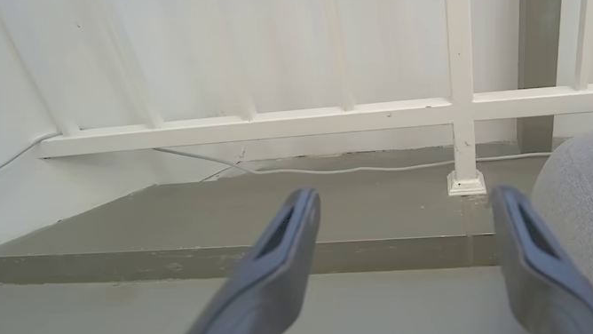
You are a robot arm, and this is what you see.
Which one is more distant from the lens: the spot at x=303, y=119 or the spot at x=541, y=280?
the spot at x=303, y=119
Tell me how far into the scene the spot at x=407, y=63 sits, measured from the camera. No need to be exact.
976 mm
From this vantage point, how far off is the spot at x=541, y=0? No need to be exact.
777 mm
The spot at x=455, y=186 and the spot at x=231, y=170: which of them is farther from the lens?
the spot at x=231, y=170
